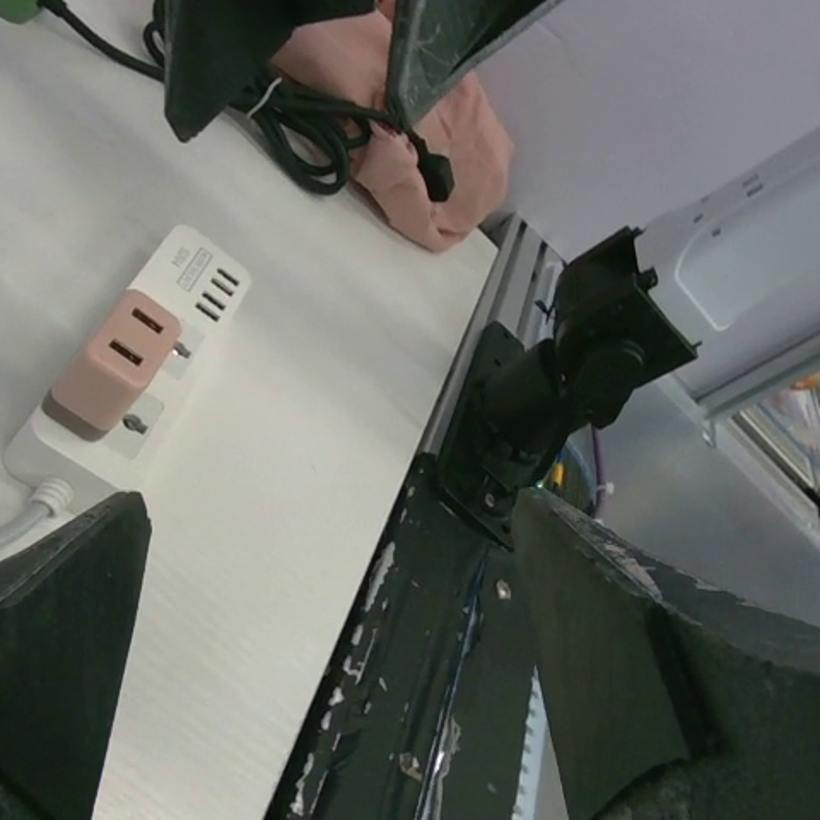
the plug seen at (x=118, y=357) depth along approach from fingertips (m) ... 0.09
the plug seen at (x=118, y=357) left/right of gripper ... left
